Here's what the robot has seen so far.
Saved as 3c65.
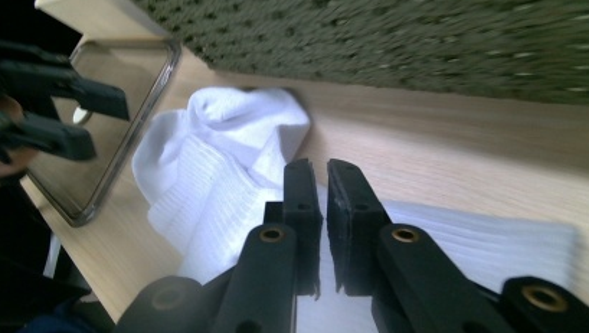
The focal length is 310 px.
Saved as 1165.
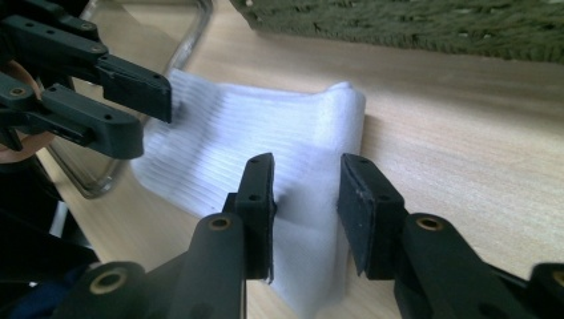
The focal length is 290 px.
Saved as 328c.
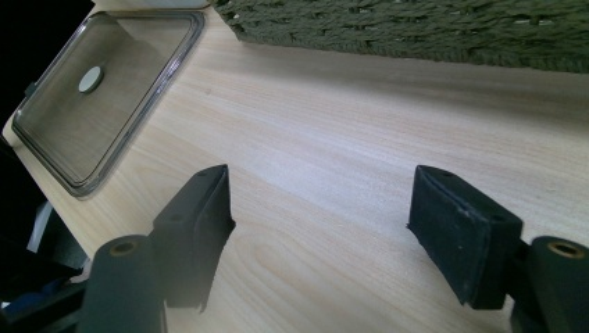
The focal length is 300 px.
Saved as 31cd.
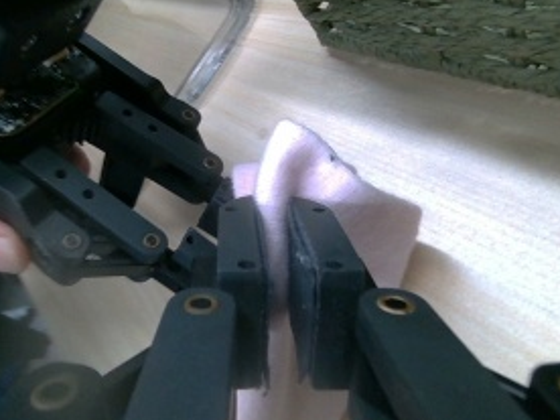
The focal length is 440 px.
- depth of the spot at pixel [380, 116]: 17.2 cm
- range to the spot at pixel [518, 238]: 13.3 cm
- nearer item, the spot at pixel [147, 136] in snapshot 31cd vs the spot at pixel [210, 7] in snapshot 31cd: the spot at pixel [147, 136] in snapshot 31cd
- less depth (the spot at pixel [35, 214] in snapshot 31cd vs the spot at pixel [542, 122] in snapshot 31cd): the spot at pixel [35, 214] in snapshot 31cd
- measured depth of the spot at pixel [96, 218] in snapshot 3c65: 27.6 cm
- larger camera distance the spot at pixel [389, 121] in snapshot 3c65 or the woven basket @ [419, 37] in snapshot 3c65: the spot at pixel [389, 121] in snapshot 3c65
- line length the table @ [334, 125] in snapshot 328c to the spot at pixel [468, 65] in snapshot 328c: 6.9 cm
